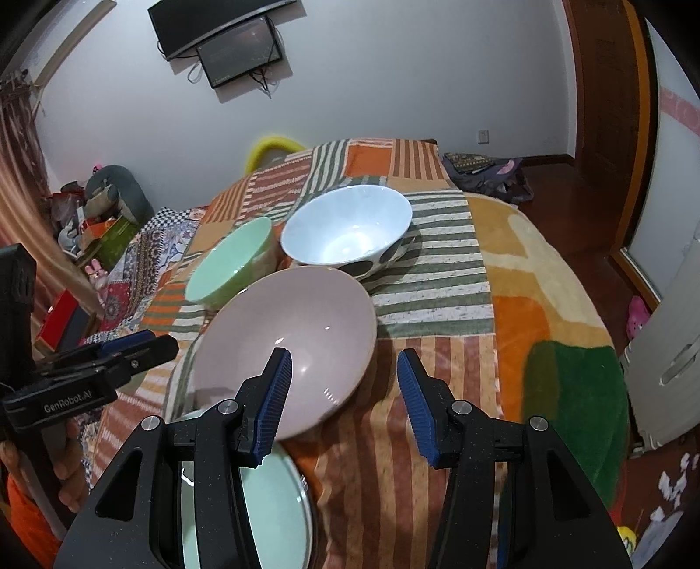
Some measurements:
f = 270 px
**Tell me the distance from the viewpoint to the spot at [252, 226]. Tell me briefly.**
346 mm or so.

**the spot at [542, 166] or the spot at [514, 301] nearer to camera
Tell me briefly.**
The spot at [514, 301] is closer to the camera.

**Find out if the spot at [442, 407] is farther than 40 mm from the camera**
Yep

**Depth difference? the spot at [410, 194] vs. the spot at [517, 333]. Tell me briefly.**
168 mm behind.

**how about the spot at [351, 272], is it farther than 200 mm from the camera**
Yep

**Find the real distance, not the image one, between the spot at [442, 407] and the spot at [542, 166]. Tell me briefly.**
About 2122 mm apart.

